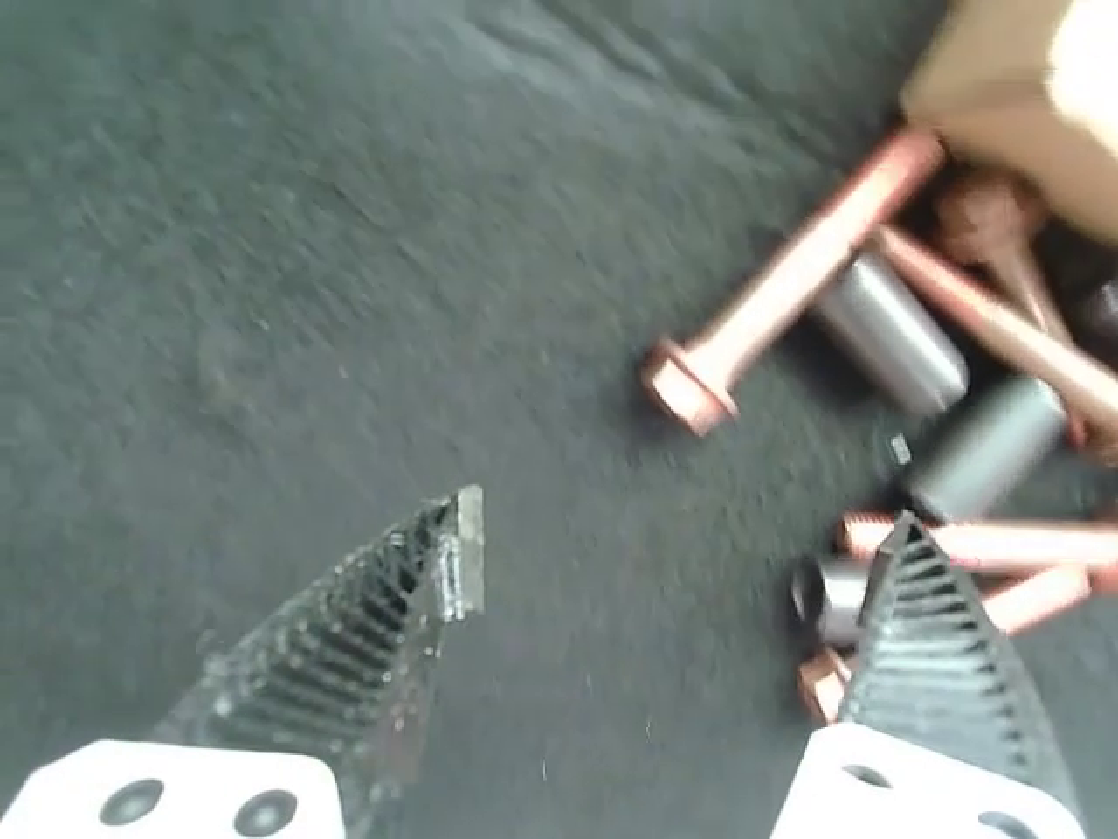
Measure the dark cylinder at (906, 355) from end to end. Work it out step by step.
Physical size ≈ 3.3 cm
Endpoints: (840, 278), (949, 405)
Apparent size = √((949 - 840)² + (405 - 278)²) = 167 px
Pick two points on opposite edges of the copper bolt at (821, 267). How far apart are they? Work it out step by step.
Physical size ≈ 7.0 cm
Endpoints: (664, 407), (942, 162)
Apparent size = √((942 - 664)² + (407 - 162)²) = 371 px
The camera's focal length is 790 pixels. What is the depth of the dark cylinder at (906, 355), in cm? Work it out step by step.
Depth = focal length · physical size / apparent size = 790 · 3.3 / 167 = 15.6 cm
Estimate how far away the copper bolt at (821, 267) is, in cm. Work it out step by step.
Depth = focal length · physical size / apparent size = 790 · 7.0 / 371 = 14.9 cm
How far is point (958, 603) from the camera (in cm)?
10.1
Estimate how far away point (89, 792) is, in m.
0.071
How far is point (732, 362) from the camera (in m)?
0.145
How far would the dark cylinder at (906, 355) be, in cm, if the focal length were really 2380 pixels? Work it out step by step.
Depth = focal length · physical size / apparent size = 2380 · 3.3 / 167 = 47.0 cm
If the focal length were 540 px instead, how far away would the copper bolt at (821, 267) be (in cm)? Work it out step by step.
Depth = focal length · physical size / apparent size = 540 · 7.0 / 371 = 10.2 cm
